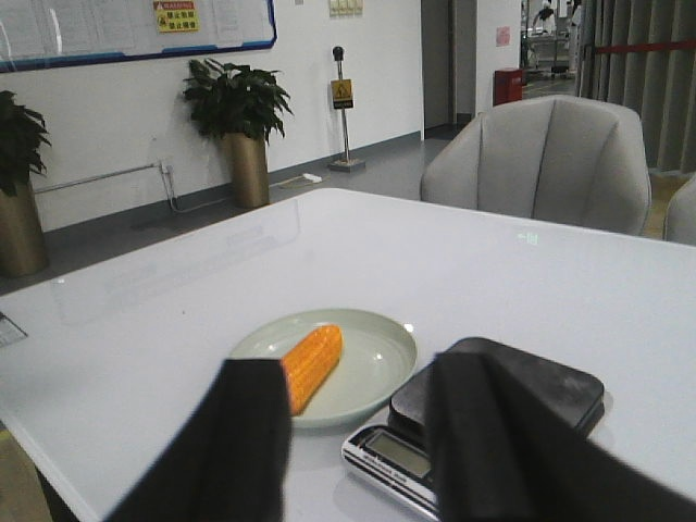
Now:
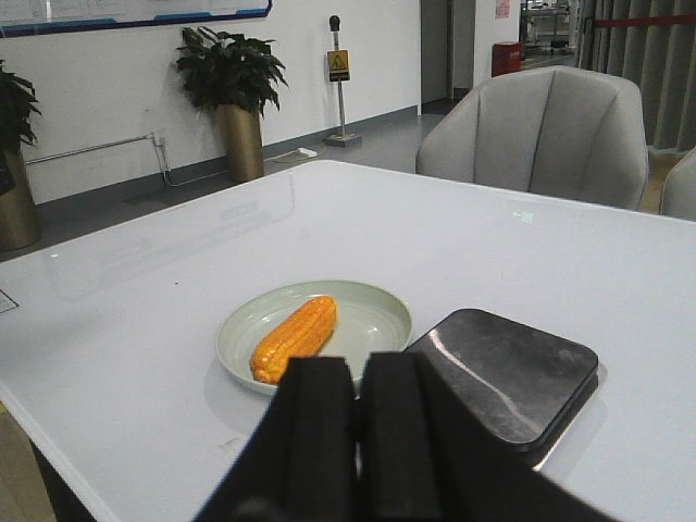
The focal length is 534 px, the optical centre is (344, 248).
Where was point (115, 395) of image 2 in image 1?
[123, 425]
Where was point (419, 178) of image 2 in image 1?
[423, 206]
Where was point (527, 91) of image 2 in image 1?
[529, 119]
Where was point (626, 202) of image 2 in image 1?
[630, 228]
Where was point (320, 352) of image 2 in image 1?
[326, 381]
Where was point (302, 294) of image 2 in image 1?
[308, 322]
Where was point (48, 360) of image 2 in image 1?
[56, 390]
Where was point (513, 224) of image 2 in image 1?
[517, 250]
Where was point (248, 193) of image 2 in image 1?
[254, 219]
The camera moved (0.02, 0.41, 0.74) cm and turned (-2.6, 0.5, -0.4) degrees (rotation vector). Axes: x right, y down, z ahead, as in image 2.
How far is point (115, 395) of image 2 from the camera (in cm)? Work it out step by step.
Match in image 1: (123, 425)
Lens distortion: small
Without the rotation = (123, 425) rotated by (2.6, -0.5, 0.4) degrees = (119, 398)
Disparity in x = 119 - 115 = 4 px, too small to triangulate
Depth by eye ~ 50.6 cm
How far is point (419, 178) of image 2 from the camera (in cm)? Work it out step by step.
Match in image 1: (423, 206)
Lens distortion: small
Without the rotation = (423, 206) rotated by (2.6, -0.5, 0.4) degrees = (419, 182)
Disparity in y = 182 - 178 = 4 px, too small to triangulate
Depth by eye ~ 106.0 cm
